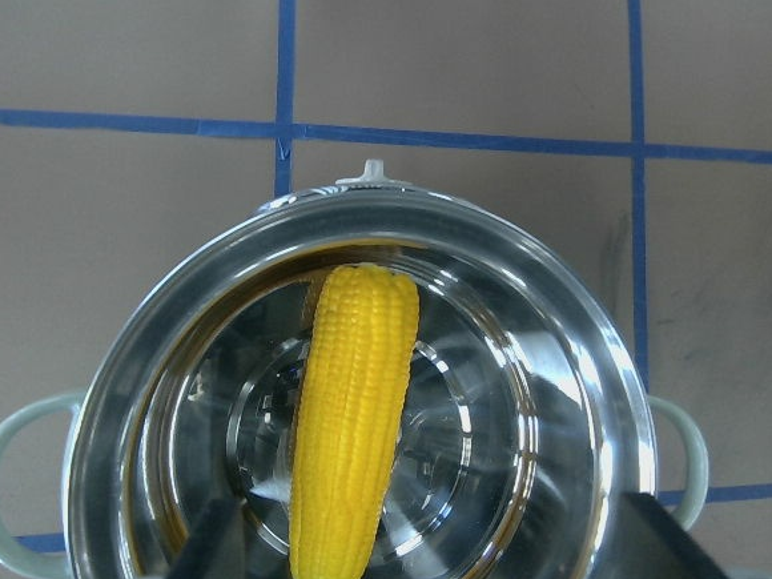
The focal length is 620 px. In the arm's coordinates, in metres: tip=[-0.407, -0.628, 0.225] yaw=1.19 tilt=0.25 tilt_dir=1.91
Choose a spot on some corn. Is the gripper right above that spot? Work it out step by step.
Corn: pixel (368, 306)
Going straight down, the gripper lands at: (351, 430)
Offset right in the picture ≈ 0.007 m
Offset up in the picture ≈ 0.057 m
Picture right, in the arm's axes = (cos(yaw), sin(yaw)) = (cos(1.19), sin(1.19)) = (0.372, 0.928)
Picture up, in the arm's axes = (-sin(yaw), cos(yaw)) = (-0.928, 0.372)
Move = offset right × picture right + offset up × picture up = 0.007 × (0.372, 0.928) + 0.057 × (-0.928, 0.372) = (-0.050, 0.028) m
Target = tip + move = (-0.407, -0.628) + (-0.050, 0.028) = (-0.457, -0.600) m
Distance to move = √((-0.050)² + 0.028²) = 0.057 m
Lined up (within 0.02 m)? 0.057 ≥ 0.02, so no
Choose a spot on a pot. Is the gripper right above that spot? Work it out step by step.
Pot: pixel (527, 429)
Going straight down, the gripper lands at: (351, 430)
Offset right in the picture ≈ 0.094 m
Offset up in the picture ≈ -0.006 m
Picture right, in the arm's axes = (cos(yaw), sin(yaw)) = (cos(1.19), sin(1.19)) = (0.372, 0.928)
Picture up, in the arm's axes = (-sin(yaw), cos(yaw)) = (-0.928, 0.372)
Move = offset right × picture right + offset up × picture up = 0.094 × (0.372, 0.928) + (-0.006) × (-0.928, 0.372) = (0.041, 0.085) m
Target = tip + move = (-0.407, -0.628) + (0.041, 0.085) = (-0.366, -0.543) m
Distance to move = √(0.041² + 0.085²) = 0.094 m
Lined up (within 0.02 m)? 0.094 ≥ 0.02, so no
